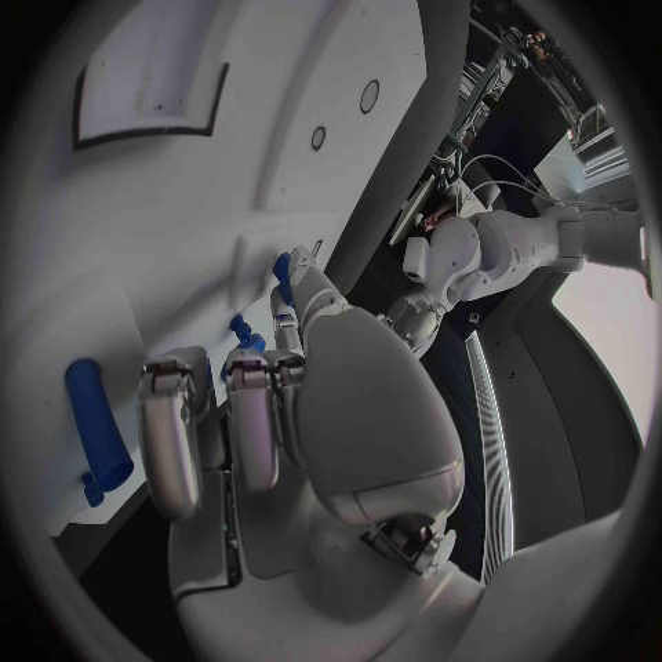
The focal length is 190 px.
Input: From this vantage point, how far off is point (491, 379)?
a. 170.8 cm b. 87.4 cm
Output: a. 170.8 cm
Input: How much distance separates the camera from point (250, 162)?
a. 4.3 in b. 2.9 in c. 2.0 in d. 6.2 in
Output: b. 2.9 in
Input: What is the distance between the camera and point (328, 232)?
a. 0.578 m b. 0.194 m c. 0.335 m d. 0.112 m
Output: b. 0.194 m
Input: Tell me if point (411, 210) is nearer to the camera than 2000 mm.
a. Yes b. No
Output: a. Yes
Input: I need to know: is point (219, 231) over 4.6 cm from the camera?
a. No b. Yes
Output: b. Yes
